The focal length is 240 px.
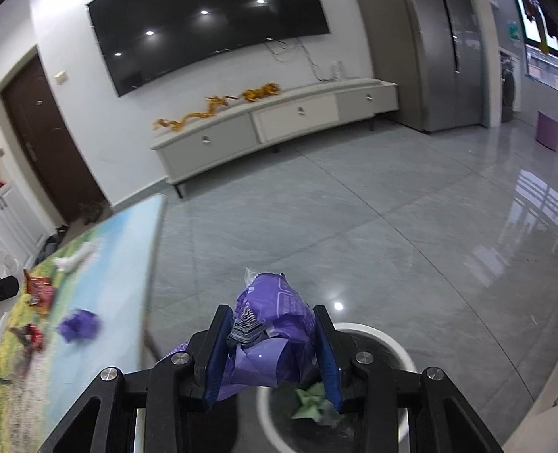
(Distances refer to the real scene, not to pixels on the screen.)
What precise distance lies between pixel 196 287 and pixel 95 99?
59.47 inches

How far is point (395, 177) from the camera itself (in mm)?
1175

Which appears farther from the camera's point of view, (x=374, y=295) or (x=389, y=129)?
(x=389, y=129)

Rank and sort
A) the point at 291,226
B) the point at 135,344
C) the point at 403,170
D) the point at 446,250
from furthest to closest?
the point at 403,170 → the point at 291,226 → the point at 446,250 → the point at 135,344

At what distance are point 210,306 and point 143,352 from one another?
63.4 centimetres

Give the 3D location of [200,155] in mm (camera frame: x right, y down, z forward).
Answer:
(-483, -451, 1423)

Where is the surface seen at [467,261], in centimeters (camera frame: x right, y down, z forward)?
(68.3, 10.6, 68.4)

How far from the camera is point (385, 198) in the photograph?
1048mm

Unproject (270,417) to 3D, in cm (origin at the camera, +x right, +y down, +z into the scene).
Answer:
(-1.1, 28.2, 28.3)

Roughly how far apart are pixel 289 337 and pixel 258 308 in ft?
0.06

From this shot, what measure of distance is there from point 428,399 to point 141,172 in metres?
1.96

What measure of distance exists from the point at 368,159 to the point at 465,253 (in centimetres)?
84.0

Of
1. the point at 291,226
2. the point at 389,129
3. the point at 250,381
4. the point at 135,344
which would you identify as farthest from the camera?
the point at 389,129

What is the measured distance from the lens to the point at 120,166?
1516 mm

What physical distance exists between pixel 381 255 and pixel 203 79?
5.028 ft

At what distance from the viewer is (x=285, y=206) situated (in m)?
1.17

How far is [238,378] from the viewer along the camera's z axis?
0.08m

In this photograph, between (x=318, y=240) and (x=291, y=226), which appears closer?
(x=318, y=240)

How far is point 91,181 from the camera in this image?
192.9 cm

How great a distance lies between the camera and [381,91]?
1.55m

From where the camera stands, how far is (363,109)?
1.60m

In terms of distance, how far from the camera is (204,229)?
1.18m

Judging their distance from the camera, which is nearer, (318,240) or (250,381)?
(250,381)
